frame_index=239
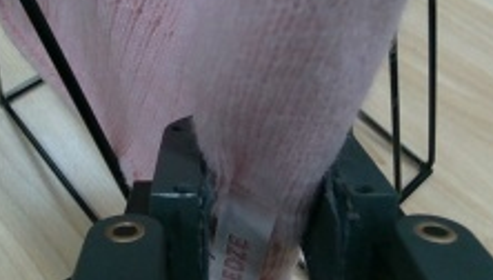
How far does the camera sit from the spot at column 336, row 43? 6.9 cm.
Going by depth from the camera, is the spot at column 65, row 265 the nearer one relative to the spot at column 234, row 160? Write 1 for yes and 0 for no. 0
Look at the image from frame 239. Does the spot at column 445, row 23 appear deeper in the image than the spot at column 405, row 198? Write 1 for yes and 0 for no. 1
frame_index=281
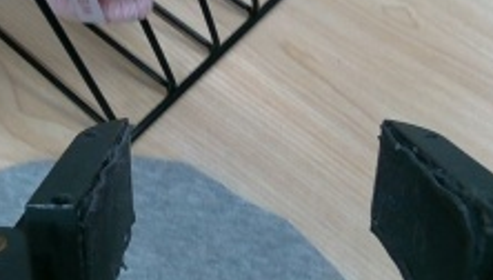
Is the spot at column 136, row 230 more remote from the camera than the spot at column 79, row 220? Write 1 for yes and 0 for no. 1
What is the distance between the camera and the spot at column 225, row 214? 19.4 cm.
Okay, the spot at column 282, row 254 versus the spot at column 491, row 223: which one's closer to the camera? The spot at column 491, row 223.
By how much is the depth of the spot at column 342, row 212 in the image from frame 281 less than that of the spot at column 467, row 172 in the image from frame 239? 7.1 cm.
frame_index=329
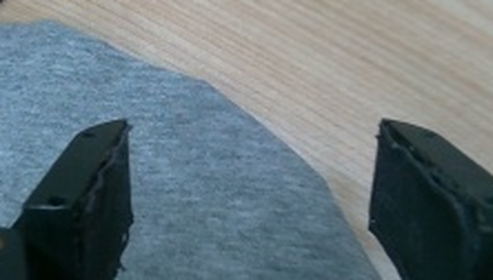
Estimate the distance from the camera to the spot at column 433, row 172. 8.1 cm.
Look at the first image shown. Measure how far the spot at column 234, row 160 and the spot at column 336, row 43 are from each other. 2.8 cm.
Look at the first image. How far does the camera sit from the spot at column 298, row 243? 9.6 cm.
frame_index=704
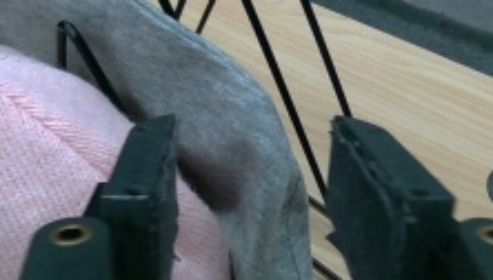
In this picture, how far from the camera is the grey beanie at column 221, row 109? 13.5 cm.
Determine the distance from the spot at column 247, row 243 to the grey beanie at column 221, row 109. 4.0 cm.
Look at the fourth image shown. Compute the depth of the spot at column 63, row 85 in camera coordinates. 12.2 cm.
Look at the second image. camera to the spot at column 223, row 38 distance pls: 23.8 cm.
